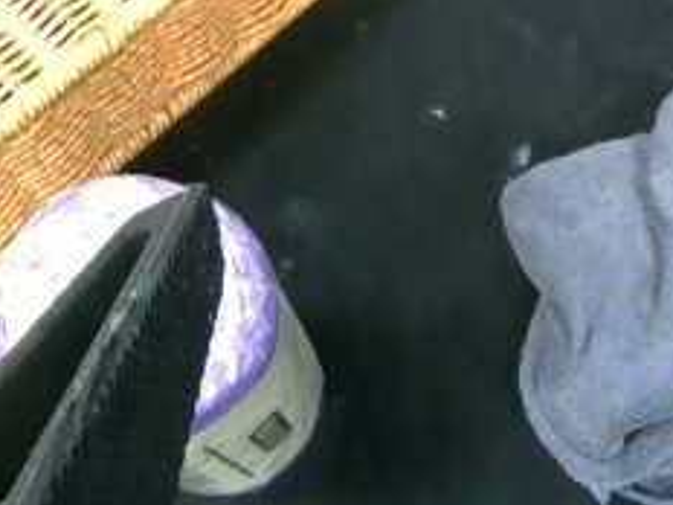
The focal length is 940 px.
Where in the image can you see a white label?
[259,422]

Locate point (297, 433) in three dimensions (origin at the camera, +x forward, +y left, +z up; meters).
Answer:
(0.285, 0.010, -0.054)

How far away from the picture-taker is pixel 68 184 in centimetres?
32.9

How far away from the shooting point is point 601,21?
354 millimetres

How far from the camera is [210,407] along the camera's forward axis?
0.21 m

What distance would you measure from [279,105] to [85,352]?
26.3cm

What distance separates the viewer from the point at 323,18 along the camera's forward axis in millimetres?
361

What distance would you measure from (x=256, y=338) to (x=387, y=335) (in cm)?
11.2

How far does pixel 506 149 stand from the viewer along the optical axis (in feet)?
1.11

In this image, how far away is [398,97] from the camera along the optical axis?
34.8cm

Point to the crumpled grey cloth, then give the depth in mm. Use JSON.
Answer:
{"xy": [668, 323], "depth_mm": 255}

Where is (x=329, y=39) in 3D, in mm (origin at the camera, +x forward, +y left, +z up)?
(358, 1, 81)

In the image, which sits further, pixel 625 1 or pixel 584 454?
pixel 625 1

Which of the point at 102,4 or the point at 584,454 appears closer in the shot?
the point at 584,454

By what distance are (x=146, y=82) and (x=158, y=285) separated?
23.2cm

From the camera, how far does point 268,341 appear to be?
21.5 cm

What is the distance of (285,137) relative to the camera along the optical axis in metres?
0.35

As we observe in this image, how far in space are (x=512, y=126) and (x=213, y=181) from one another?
109 millimetres

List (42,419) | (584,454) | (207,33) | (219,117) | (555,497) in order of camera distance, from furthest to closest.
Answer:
1. (219,117)
2. (207,33)
3. (555,497)
4. (584,454)
5. (42,419)
